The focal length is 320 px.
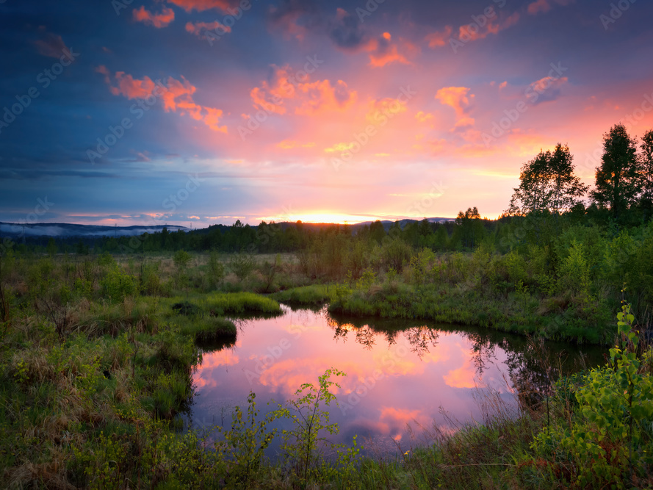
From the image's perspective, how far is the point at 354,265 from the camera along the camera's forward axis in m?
25.2

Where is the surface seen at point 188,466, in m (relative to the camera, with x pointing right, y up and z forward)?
(-2.03, -3.27, 4.62)

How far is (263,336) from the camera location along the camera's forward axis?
14511 millimetres

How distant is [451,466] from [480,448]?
47.6 inches

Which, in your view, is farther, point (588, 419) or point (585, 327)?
point (585, 327)

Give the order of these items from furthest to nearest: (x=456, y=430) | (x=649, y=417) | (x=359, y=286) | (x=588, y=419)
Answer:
(x=359, y=286) → (x=456, y=430) → (x=588, y=419) → (x=649, y=417)

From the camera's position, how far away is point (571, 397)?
18.0ft

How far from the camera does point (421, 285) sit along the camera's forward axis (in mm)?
19747

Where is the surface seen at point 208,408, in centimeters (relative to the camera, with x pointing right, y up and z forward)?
(-298, -412, 794)

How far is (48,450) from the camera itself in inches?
180

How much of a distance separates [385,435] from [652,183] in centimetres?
3476

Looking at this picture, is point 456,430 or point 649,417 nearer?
point 649,417

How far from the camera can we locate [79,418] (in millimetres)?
5594

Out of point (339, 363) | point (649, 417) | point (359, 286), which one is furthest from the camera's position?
point (359, 286)

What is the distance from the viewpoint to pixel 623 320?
299 cm

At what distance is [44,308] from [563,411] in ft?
44.9

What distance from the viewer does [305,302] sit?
21212 mm

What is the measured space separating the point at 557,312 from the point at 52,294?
2063 cm

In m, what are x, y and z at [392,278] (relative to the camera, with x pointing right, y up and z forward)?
(4.22, -2.15, 20.32)

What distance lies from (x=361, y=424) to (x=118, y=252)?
76.0m

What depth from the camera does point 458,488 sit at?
3.77 metres

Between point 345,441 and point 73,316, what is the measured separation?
9.17m
